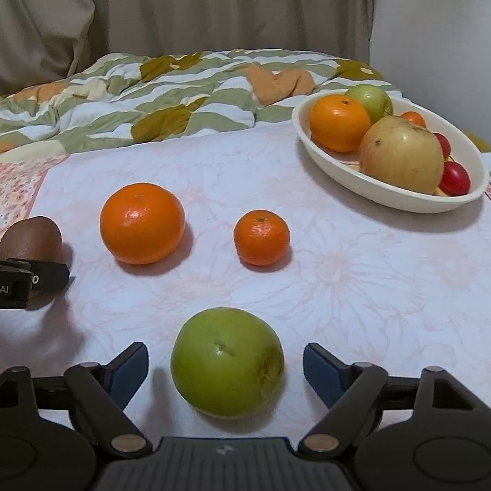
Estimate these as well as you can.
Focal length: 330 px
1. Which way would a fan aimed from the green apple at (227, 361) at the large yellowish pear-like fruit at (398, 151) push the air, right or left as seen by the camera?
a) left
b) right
b) right
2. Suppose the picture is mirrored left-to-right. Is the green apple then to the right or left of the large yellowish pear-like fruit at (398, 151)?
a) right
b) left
a) right
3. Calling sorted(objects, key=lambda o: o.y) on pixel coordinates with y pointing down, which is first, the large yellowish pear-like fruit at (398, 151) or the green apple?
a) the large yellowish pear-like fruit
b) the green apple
a) the large yellowish pear-like fruit
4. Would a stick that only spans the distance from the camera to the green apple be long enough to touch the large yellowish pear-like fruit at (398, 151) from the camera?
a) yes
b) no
b) no
